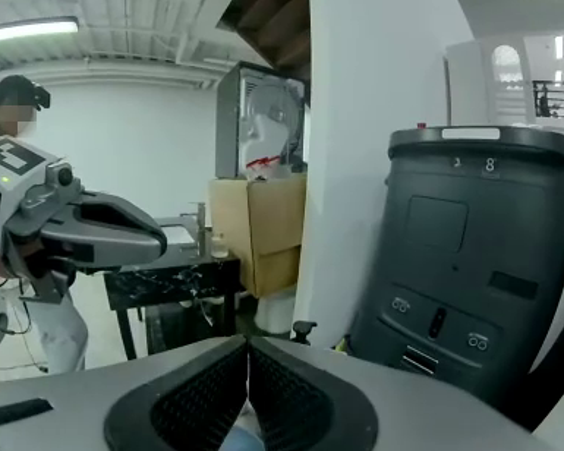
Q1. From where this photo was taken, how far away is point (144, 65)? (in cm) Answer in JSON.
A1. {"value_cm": 200.6}

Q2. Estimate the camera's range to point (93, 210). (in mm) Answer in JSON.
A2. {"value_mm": 171}

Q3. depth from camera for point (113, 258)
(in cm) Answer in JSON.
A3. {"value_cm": 15.1}

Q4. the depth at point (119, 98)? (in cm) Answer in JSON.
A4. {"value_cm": 214.2}

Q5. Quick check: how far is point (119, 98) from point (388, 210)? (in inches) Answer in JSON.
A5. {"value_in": 126.8}

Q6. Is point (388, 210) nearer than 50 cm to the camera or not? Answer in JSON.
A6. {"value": false}

